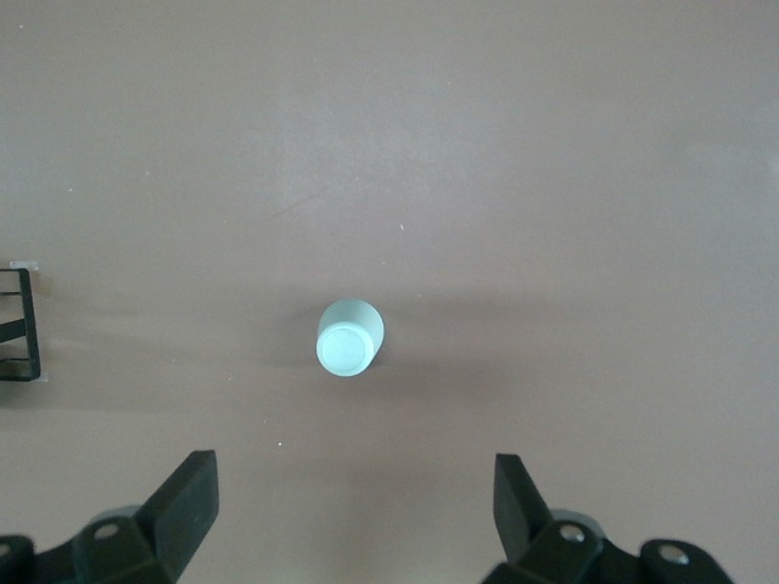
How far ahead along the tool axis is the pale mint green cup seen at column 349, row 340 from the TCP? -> I'd say 29.8 centimeters.
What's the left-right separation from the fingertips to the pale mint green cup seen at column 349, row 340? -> It comes to 2.8 centimeters to the left.
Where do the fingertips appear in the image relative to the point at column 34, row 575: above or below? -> The fingertips appear above the point at column 34, row 575 in the image.
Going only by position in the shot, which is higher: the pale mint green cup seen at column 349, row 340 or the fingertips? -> In the shot, the pale mint green cup seen at column 349, row 340 appears higher than the fingertips.
